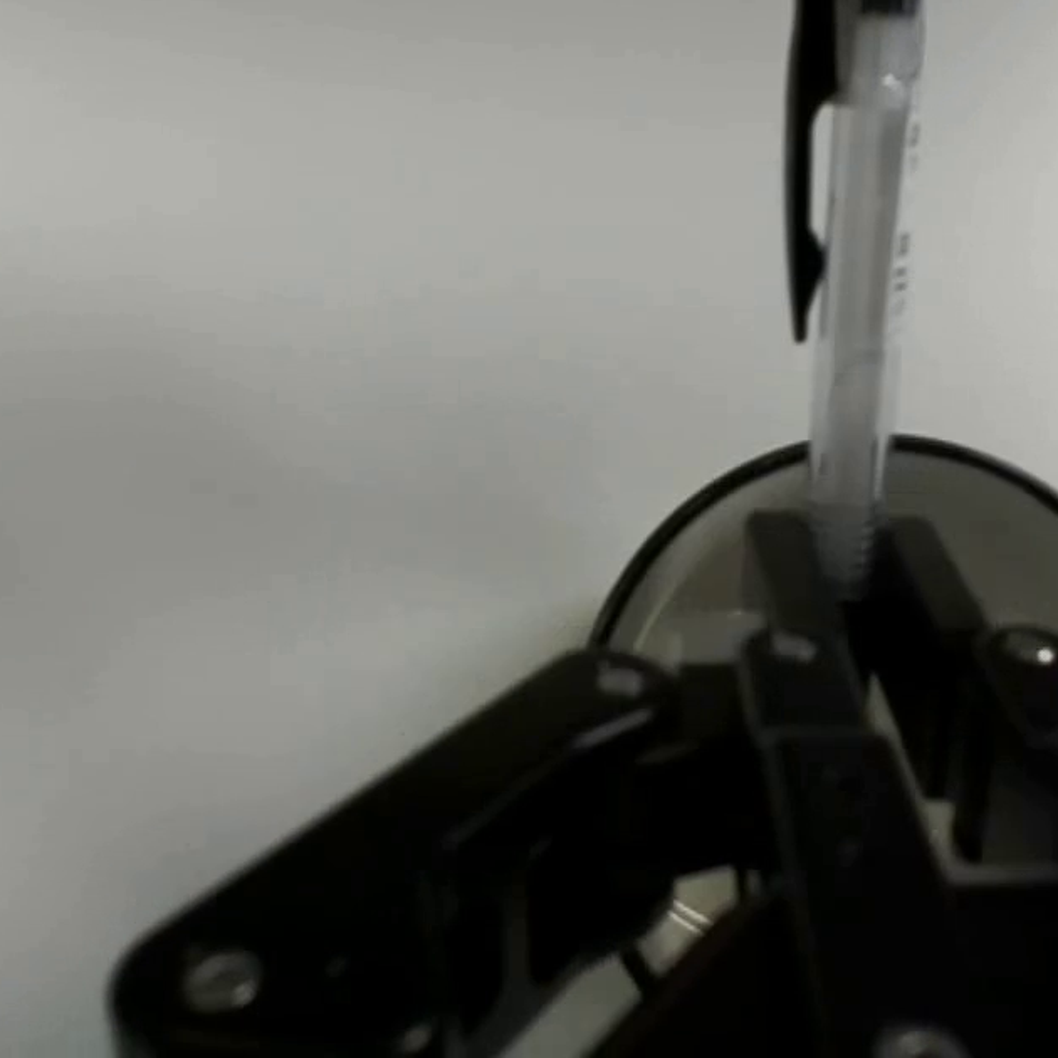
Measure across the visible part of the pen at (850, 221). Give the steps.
Physical span ≈ 1.4 cm
Endpoints: (786, 218), (903, 225)
Span in the image = √((903 − 786)² + (225 − 218)²) = 117 px
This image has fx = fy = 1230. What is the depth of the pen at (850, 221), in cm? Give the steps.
Distance = focal length × physical span ÷ span in the image = 1230 × 1.4 ÷ 117 = 14.7 cm
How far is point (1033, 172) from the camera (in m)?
0.296
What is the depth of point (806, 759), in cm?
10.1
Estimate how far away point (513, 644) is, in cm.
25.3
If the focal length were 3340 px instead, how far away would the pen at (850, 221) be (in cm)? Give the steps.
Distance = focal length × physical span ÷ span in the image = 3340 × 1.4 ÷ 117 = 40.0 cm
